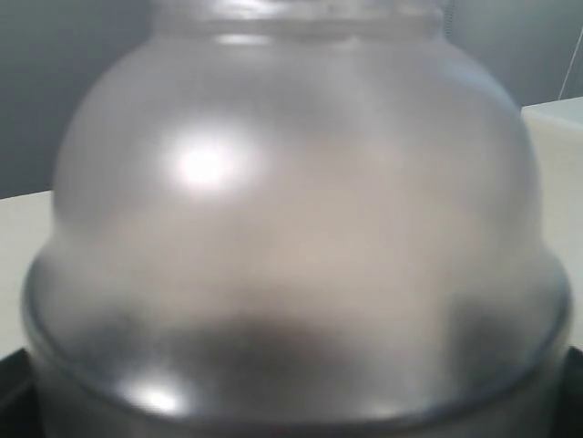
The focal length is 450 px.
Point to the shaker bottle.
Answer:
[291, 237]

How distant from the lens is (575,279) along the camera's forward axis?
364 millimetres

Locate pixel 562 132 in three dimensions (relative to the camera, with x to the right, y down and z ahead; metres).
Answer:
(0.446, -0.108, 0.741)

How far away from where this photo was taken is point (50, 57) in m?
0.661

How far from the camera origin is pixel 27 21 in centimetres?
62.9

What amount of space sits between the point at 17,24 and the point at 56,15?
52mm

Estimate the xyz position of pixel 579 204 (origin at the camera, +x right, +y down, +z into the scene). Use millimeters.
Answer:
(318, 7, 497)

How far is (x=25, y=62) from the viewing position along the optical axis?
64.9 centimetres

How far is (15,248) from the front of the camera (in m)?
0.359

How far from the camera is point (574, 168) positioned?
1.959 feet

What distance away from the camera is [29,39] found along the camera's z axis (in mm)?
639

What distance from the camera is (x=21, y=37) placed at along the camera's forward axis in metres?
0.634
